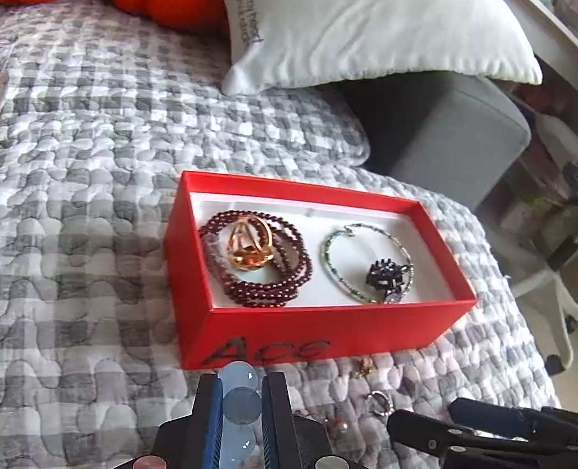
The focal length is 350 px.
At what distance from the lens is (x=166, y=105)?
0.396m

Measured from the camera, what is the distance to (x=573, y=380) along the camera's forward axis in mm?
924

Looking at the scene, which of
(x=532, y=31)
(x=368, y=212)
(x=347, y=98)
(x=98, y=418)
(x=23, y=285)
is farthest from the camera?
(x=532, y=31)

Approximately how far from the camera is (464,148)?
481 mm

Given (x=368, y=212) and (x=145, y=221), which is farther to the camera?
(x=368, y=212)

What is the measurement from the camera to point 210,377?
110 mm

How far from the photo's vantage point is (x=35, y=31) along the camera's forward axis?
0.432 meters

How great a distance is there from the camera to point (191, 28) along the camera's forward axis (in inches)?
21.95

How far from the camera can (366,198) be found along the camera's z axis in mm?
282

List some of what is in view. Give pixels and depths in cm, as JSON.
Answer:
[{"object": "white pillow", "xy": [358, 2], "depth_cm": 41.4}, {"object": "red box", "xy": [319, 328], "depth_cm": 20.5}]

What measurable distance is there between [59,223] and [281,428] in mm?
206

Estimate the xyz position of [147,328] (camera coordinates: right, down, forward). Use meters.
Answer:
(-0.075, 0.050, 0.208)

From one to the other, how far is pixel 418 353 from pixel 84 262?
0.229 m

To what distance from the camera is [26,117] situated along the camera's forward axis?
0.291 m

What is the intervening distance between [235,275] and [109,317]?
7.3 cm

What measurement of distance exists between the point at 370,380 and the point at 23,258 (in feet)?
0.727

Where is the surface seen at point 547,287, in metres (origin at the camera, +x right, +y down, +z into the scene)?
(0.732, 0.129, 0.995)

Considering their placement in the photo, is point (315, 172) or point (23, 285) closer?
point (23, 285)
